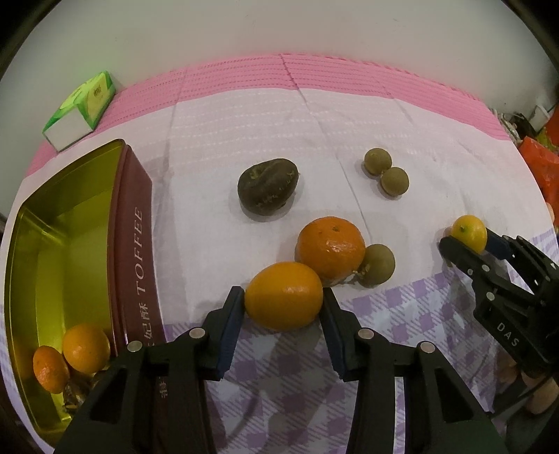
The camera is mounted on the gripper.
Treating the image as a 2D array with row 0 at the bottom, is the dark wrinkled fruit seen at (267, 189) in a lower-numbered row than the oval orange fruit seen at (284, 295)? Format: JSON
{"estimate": "no"}
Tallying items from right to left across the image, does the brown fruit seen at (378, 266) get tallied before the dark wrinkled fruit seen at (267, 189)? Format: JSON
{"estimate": "yes"}
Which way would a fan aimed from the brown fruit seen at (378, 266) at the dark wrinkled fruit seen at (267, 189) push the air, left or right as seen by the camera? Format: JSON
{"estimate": "left"}
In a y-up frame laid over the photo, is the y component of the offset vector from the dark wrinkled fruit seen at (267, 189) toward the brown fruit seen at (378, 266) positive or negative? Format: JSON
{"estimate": "negative"}
